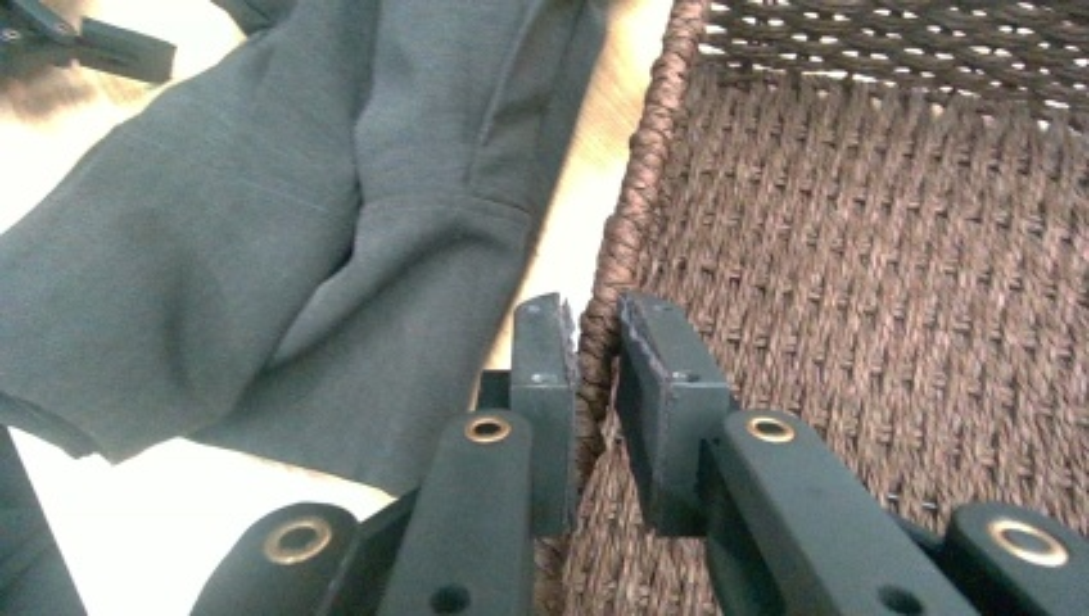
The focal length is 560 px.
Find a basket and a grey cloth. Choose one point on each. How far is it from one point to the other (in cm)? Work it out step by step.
Basket: pixel (851, 214), depth ≈ 21.3 cm
Grey cloth: pixel (263, 268), depth ≈ 20.4 cm
Gap across the image ≈ 22.1 cm
Depth gap = 21.3 - 20.4 = 0.9 cm
Distance = √(gap across the image² + depth gap²) = √(22.1² + 0.9²) = 22.1 cm
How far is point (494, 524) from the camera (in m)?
0.055
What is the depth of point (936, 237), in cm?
20.8
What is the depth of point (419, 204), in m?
0.196
